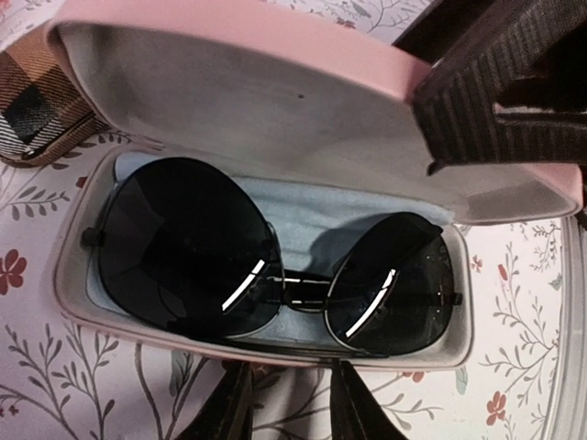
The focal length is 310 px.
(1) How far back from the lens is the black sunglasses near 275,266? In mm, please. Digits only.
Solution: 96
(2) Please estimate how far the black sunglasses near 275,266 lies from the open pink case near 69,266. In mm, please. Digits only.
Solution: 75
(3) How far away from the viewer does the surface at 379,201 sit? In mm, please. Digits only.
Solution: 114
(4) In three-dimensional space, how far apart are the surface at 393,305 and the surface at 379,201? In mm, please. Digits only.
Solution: 39
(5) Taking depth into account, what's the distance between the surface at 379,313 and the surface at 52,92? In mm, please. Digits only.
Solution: 140
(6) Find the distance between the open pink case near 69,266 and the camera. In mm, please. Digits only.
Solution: 92
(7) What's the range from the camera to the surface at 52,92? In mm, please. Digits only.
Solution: 84
